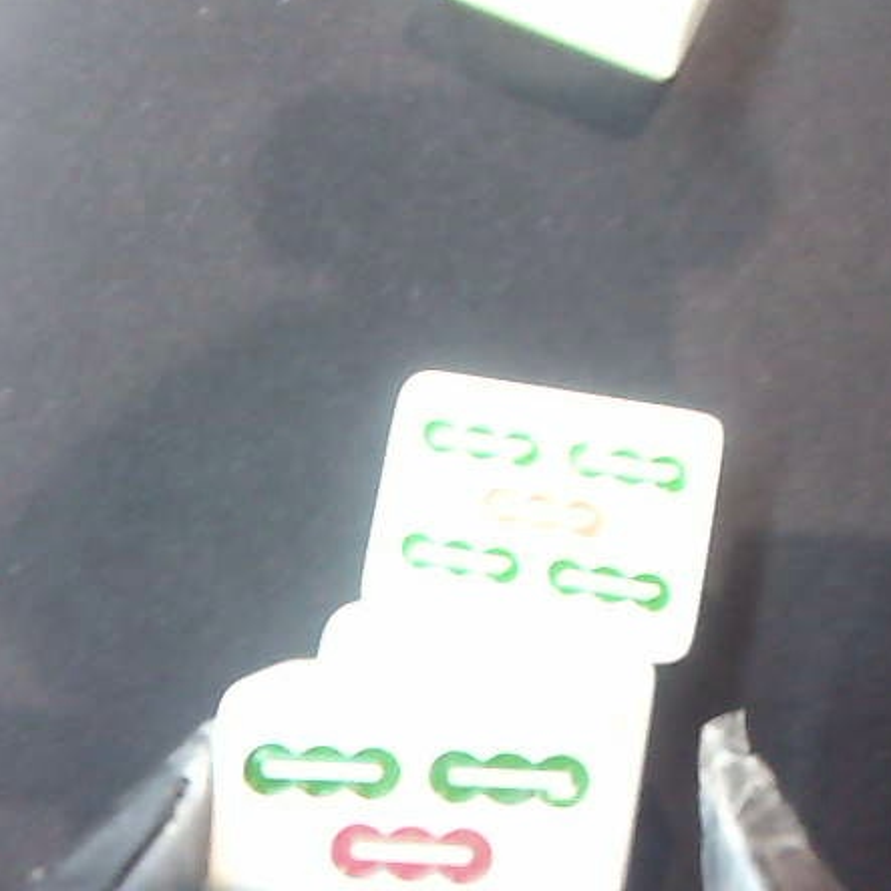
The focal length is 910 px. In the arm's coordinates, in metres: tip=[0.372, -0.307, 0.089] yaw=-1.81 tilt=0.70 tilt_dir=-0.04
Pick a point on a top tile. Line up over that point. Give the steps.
Top tile: at (433, 779)
Where the gripper would land: (460, 774)
Error right in the picture: about -0.003 m
Error up in the picture: about -0.001 m
Picture right, in the arm's axes = (cos(yaw), sin(yaw)) = (cos(-1.81), sin(-1.81)) = (-0.237, -0.972)
Picture up, in the arm's axes = (-sin(yaw), cos(yaw)) = (0.972, -0.237)
Move = error right * picture right + error up * picture up = -0.003 * (-0.237, -0.972) + (-0.001) * (0.972, -0.237) = (0.000, 0.003) m
Target = tip + move = (0.372, -0.307) + (0.000, 0.003) = (0.372, -0.304) m
Distance to move = sqrt(0.000^2 + 0.003^2) = 0.003 m
Already lined up (within 0.02 m)? 0.003 < 0.02, so yes
